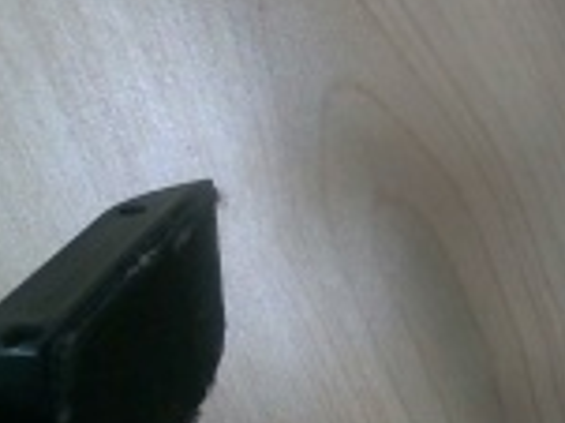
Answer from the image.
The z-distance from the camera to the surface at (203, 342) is 97 mm.
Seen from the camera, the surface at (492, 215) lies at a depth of 144 mm.
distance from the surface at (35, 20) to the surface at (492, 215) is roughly 87 mm
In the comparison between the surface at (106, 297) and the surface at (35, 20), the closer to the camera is the surface at (106, 297).
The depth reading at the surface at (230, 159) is 150 mm.
